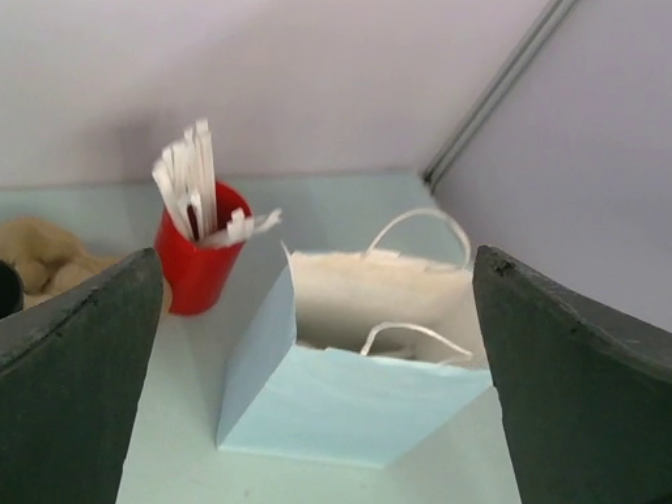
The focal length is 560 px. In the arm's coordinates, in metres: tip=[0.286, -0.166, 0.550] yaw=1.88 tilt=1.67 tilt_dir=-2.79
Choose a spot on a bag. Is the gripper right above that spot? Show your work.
Bag: pixel (362, 401)
Spot straight below the gripper: below the picture
Gap right in the picture ≈ 0.188 m
Gap up in the picture ≈ 0.152 m
Picture right, in the arm's axes = (cos(yaw), sin(yaw)) = (cos(1.88), sin(1.88)) = (-0.304, 0.953)
Picture up, in the arm's axes = (-sin(yaw), cos(yaw)) = (-0.953, -0.304)
Move = gap right * picture right + gap up * picture up = 0.188 * (-0.304, 0.953) + 0.152 * (-0.953, -0.304) = (-0.202, 0.133) m
New position = tip + move = (0.286, -0.166) + (-0.202, 0.133) = (0.084, -0.033) m
Distance to move = sqrt((-0.202)^2 + 0.133^2) = 0.242 m
Lined up (within 0.02 m)? 0.242 >= 0.02, so no
